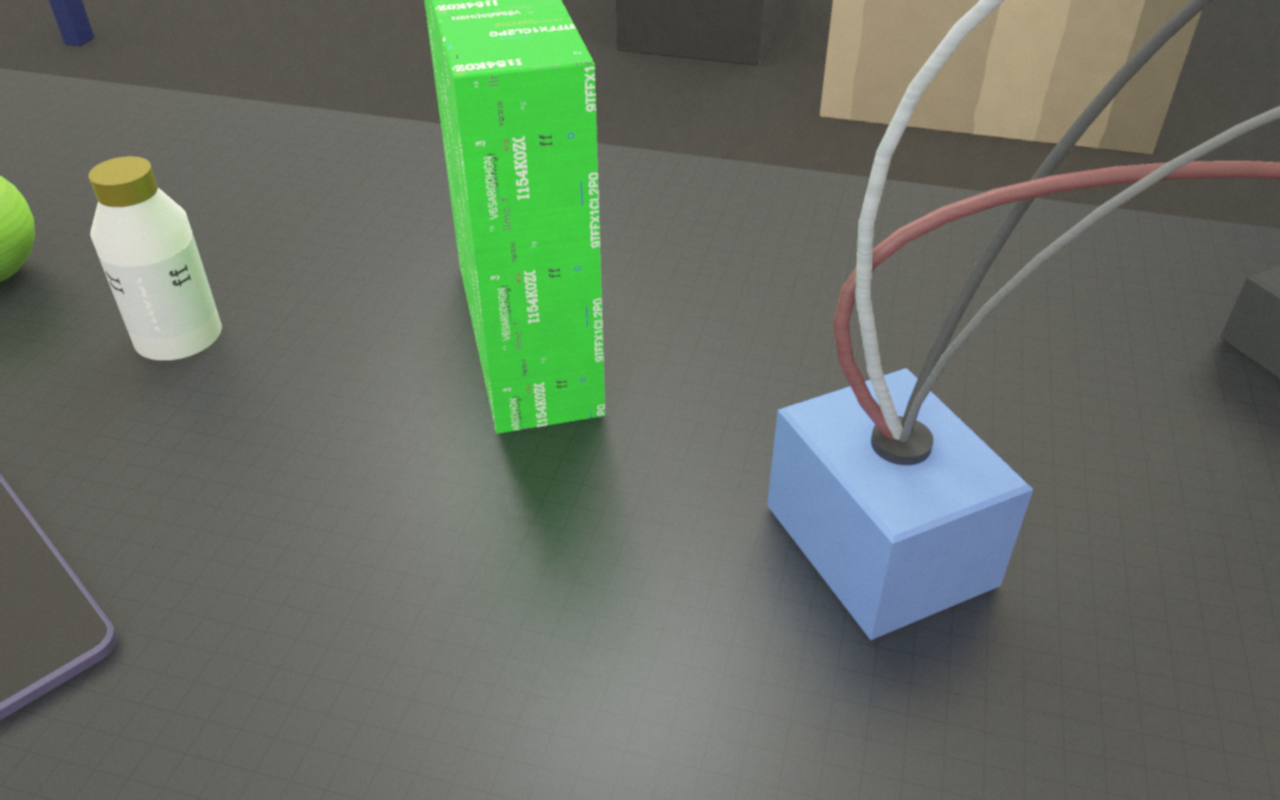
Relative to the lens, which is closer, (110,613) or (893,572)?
(893,572)

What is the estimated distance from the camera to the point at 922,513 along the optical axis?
0.422 m

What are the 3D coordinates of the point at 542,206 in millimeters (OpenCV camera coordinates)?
(-43, -86, 474)

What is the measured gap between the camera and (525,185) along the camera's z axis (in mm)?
465

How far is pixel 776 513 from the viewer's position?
0.505 meters

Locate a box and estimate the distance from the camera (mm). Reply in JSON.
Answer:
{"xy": [524, 201], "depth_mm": 470}

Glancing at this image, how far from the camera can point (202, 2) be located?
2.919 metres

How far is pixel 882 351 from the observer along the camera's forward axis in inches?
23.84

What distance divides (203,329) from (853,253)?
395mm

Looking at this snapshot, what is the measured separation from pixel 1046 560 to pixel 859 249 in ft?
0.611

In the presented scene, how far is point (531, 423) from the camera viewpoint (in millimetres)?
554

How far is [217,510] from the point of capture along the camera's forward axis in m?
0.513

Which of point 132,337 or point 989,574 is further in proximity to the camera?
point 132,337

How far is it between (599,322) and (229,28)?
2656 millimetres

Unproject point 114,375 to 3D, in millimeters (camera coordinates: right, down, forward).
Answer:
(-291, -14, 590)

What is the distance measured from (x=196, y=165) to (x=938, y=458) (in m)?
0.585

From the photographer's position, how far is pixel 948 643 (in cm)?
45.3

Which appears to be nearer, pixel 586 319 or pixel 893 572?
pixel 893 572
